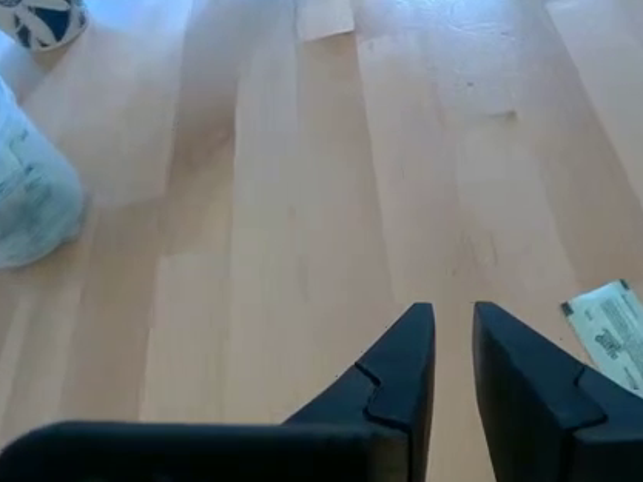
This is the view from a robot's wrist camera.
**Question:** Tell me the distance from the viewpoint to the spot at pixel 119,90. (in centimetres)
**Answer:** ~41.9 cm

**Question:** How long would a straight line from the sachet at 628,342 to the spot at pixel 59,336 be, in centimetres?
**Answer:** ~31.0 cm

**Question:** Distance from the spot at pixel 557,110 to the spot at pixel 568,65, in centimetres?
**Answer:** ~4.1 cm

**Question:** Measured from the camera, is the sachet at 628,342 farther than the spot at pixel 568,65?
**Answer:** Nope

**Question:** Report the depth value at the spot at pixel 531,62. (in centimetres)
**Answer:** ~32.0 cm

